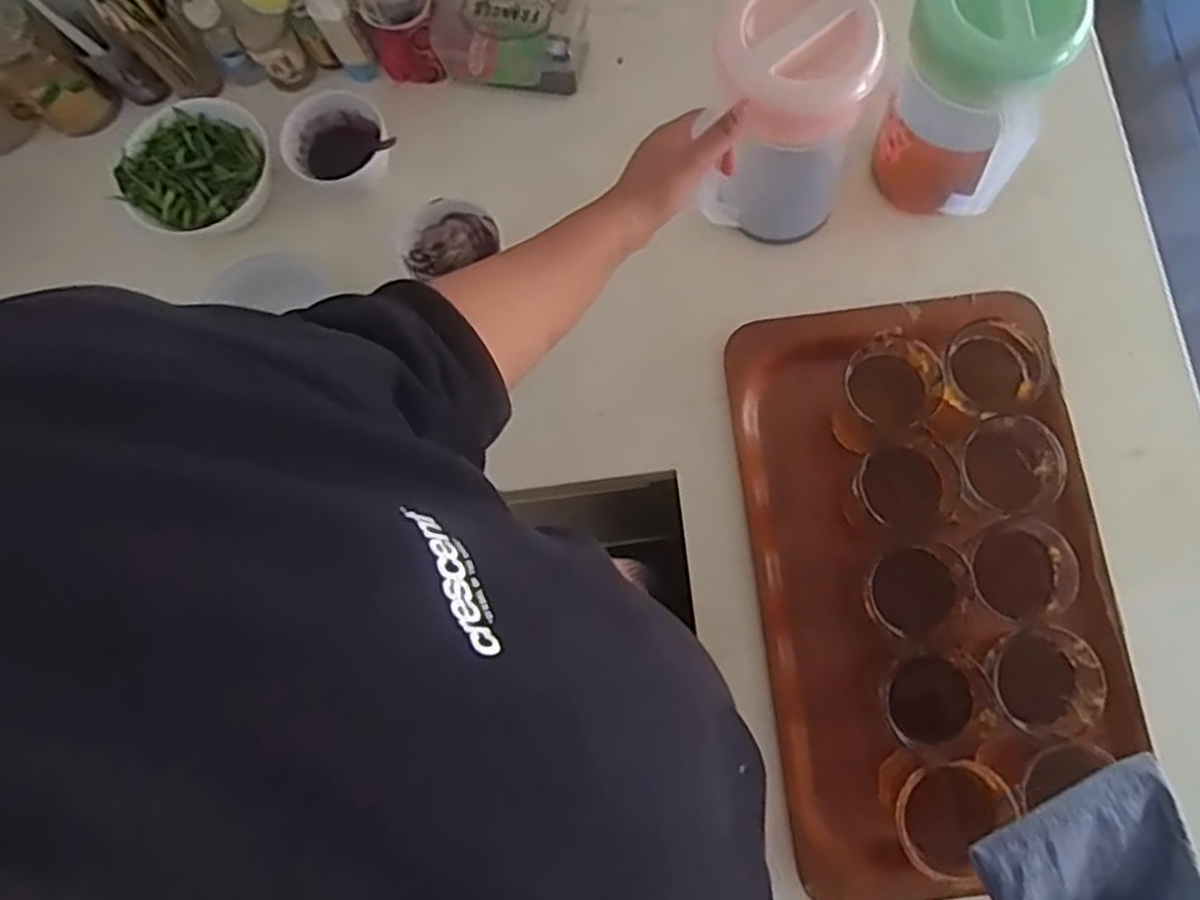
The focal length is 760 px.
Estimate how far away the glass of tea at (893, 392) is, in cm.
65.6
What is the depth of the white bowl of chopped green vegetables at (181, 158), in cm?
75.7
